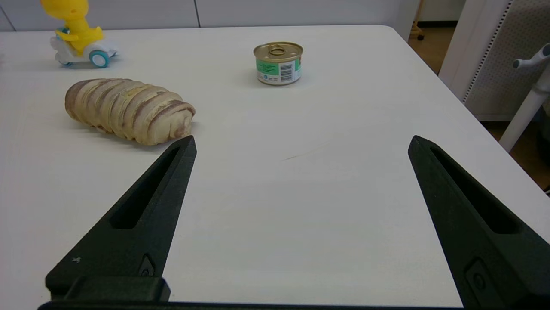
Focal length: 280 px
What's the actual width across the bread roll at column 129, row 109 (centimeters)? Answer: 6.7 cm
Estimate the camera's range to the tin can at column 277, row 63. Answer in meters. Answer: 0.376 m
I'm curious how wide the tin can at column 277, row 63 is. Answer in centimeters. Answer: 6.3 cm
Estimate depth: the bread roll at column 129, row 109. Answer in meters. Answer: 0.297 m
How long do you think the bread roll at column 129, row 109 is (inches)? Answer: 5.9 in
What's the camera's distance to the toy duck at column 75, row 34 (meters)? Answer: 0.422 m
